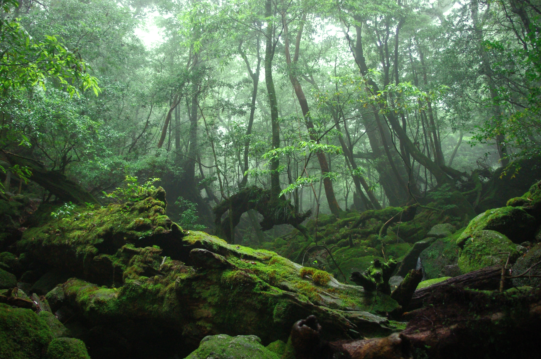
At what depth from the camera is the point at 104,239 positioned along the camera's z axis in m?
5.40

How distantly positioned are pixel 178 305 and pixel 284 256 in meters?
7.57

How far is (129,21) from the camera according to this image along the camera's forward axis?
1433cm

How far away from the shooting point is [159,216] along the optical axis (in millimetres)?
5387

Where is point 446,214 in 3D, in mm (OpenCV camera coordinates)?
(7246, 1427, 11141)

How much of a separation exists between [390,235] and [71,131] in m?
11.9

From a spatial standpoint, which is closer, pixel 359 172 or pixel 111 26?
pixel 359 172

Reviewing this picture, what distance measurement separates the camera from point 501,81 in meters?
12.6

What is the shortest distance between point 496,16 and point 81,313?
1792 centimetres

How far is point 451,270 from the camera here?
18.7 ft

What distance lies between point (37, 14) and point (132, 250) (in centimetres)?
1278

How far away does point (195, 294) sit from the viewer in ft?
12.2

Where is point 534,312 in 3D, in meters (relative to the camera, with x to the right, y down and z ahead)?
(2.05, 1.03, 2.09)

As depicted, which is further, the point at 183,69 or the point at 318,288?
the point at 183,69

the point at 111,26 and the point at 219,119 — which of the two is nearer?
the point at 111,26

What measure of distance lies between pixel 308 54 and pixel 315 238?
14409 mm

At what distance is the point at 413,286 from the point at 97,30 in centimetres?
1458

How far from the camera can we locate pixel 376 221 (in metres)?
13.0

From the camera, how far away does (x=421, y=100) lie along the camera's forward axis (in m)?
7.77

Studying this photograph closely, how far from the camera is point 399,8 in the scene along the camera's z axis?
1274 cm

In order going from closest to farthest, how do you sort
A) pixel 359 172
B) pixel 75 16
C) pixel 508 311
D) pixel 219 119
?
pixel 508 311
pixel 359 172
pixel 75 16
pixel 219 119

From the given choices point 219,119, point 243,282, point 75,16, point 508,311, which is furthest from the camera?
point 219,119

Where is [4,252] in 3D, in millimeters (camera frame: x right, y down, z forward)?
(-6269, 1716, 6359)
